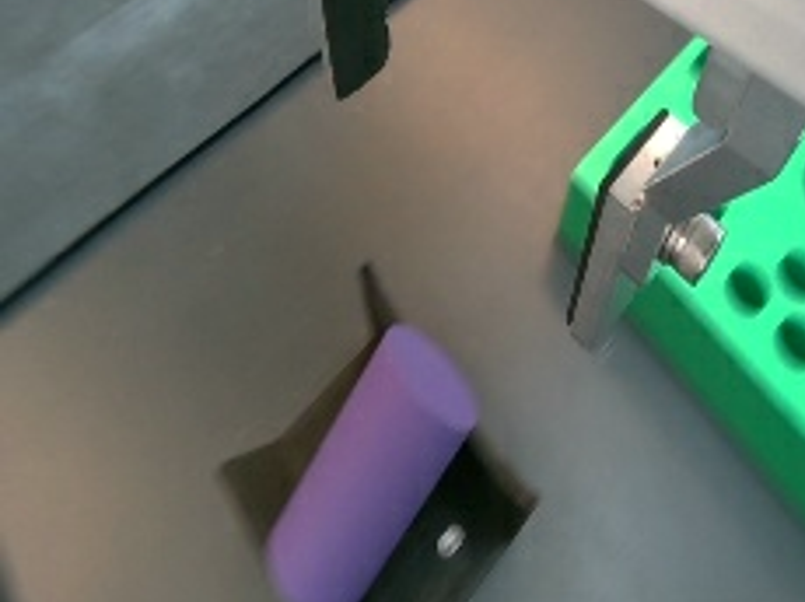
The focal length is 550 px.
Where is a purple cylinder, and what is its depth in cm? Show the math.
Location: (407, 411)
Opposite edges: (319, 450), (413, 511)
Size in pixels = √((413 − 319)² + (511 − 450)²) = 112 px
Physical size ≈ 4.7 cm
Depth = focal length × physical size ÷ size in pixels = 550 × 4.7 ÷ 112 = 23.1 cm
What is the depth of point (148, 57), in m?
0.36
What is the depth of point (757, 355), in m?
0.28
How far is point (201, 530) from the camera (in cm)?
30.0
